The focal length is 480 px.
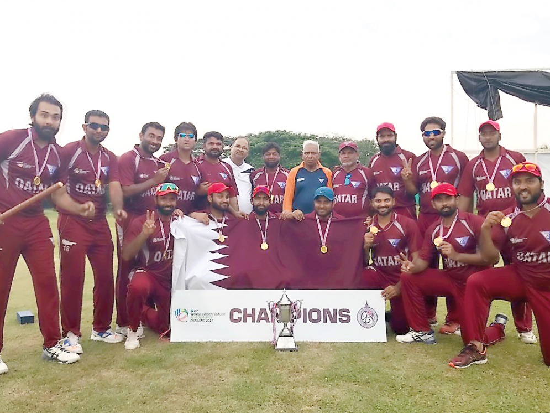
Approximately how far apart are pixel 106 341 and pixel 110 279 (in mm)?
702

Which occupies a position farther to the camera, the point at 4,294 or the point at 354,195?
the point at 354,195

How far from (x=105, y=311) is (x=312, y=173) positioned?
11.0 feet

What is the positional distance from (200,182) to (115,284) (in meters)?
1.74

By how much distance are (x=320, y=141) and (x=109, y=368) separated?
4843 cm

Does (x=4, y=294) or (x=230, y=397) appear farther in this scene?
(x=4, y=294)

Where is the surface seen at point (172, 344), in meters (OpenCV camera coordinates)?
(-1.10, 1.47, 5.02)

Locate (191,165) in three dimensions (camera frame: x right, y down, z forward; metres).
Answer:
(-1.11, -0.54, 6.32)

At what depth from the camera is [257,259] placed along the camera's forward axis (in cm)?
599

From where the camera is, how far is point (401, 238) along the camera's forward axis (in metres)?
5.62

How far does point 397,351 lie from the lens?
15.7 ft

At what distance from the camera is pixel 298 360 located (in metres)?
4.50

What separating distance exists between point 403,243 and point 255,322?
1.98 m

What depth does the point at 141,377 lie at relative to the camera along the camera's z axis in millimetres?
4115

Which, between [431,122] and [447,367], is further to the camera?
[431,122]

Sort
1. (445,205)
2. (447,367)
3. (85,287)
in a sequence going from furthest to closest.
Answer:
(85,287) → (445,205) → (447,367)

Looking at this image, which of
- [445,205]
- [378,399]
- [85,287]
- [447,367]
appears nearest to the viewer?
[378,399]

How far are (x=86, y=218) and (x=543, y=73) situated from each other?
42.0ft

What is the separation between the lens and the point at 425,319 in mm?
5229

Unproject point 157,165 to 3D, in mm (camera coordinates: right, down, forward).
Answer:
(-1489, -514, 6031)

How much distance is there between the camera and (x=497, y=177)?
18.4 feet

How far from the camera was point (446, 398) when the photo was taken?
11.9 feet

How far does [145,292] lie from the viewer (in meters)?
5.17
